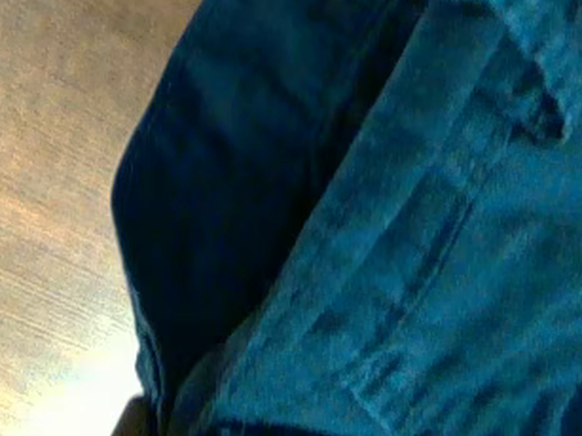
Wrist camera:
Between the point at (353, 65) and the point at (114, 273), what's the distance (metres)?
0.089
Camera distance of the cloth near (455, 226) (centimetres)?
19.5
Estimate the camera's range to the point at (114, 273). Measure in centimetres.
17.3
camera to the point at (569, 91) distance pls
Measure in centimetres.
19.8
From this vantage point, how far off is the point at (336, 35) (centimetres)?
16.9
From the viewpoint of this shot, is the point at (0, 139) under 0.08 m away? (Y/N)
N
